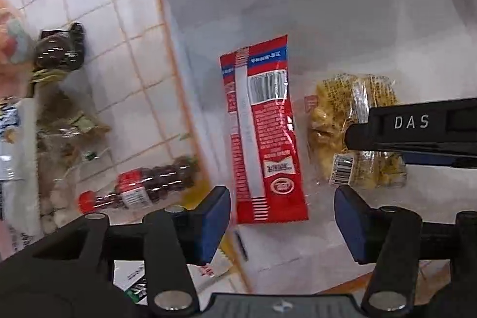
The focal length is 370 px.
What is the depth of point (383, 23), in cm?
31.1
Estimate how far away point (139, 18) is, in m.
0.301
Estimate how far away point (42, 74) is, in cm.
23.4
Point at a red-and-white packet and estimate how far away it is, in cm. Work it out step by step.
Location: (265, 159)
Endpoints: (252, 45), (273, 222)
Size in the image = √((273 - 252)² + (222 - 45)²) = 178 px
Physical size ≈ 12.8 cm
Depth = focal length × physical size / size in the image = 370 × 12.8 / 178 = 26.6 cm
